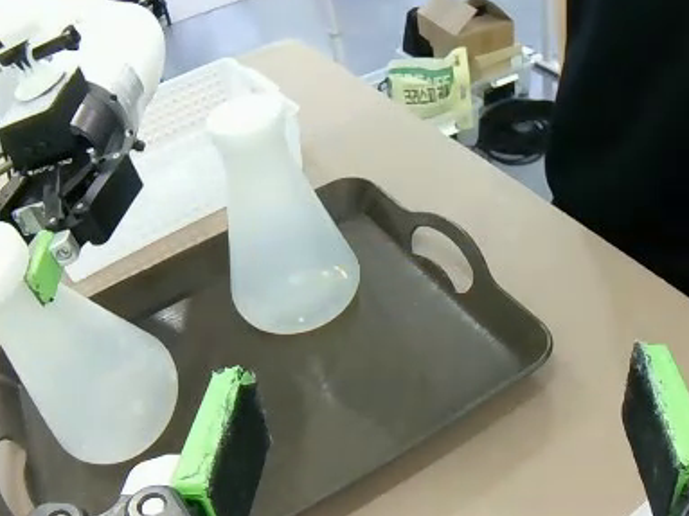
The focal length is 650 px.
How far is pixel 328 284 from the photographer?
19.22 inches

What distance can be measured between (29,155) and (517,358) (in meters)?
0.360

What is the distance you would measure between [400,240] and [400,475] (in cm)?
22.5

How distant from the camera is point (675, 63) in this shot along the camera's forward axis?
0.407 m

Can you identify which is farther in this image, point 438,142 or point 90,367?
point 438,142

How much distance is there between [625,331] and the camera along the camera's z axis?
44.0 centimetres

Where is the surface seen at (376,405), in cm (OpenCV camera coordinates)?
(2.1, 10.0, 43.5)

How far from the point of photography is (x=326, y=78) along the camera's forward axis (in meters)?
0.861

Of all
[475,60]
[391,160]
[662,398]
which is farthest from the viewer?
[475,60]

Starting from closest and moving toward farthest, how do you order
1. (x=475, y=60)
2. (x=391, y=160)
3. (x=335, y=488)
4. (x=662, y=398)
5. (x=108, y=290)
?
(x=662, y=398) → (x=335, y=488) → (x=108, y=290) → (x=391, y=160) → (x=475, y=60)

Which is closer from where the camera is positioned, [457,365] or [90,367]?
[90,367]

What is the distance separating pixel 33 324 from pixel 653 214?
0.462m

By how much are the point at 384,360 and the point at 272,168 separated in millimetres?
157

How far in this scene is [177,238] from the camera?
63.3 centimetres

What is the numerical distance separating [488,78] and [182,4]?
9.677 ft

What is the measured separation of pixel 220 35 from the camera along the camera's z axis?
12.078 ft

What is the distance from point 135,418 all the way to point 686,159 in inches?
17.19

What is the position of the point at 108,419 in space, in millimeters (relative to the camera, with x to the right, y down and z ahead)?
(-157, 106, 404)

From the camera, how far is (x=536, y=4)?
3243mm

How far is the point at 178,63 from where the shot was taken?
11.351 feet

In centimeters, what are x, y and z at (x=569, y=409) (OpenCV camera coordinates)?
(14.5, 10.1, 40.3)

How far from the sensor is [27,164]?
0.408 m

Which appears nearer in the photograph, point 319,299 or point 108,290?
point 319,299
